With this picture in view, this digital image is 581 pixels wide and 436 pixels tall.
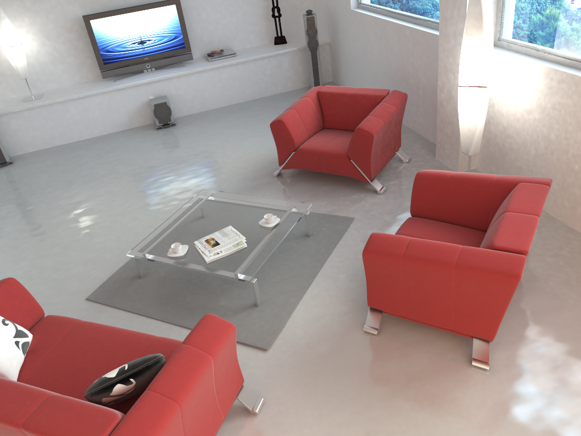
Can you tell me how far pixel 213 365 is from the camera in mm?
2548

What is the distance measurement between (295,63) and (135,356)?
5934 mm

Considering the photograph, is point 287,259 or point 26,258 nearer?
point 287,259

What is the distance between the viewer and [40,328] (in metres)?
3.25

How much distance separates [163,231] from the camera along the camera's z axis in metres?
4.27

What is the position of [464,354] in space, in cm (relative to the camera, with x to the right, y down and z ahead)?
(108, 85, 313)

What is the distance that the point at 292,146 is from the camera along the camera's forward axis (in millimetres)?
5159

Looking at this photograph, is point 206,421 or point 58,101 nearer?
point 206,421

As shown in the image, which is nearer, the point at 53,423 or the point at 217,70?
the point at 53,423

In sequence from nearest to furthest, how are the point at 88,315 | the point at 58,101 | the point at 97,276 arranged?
the point at 88,315
the point at 97,276
the point at 58,101

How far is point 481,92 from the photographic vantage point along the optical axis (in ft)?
13.5

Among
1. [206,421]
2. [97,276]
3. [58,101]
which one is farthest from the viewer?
[58,101]

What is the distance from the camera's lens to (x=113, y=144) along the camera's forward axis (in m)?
6.99

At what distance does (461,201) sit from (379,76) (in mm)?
3396

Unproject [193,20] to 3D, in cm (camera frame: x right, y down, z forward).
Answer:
(-146, -299, 762)

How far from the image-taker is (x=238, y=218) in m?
4.30

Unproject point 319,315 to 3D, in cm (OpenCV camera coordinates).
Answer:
(20, 70, 359)

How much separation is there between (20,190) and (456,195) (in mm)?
5097

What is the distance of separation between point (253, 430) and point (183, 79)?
572 centimetres

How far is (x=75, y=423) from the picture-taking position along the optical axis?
7.10 ft

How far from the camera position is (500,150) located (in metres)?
4.66

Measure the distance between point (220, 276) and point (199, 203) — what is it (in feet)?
3.56

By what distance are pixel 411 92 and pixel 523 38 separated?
70.7 inches
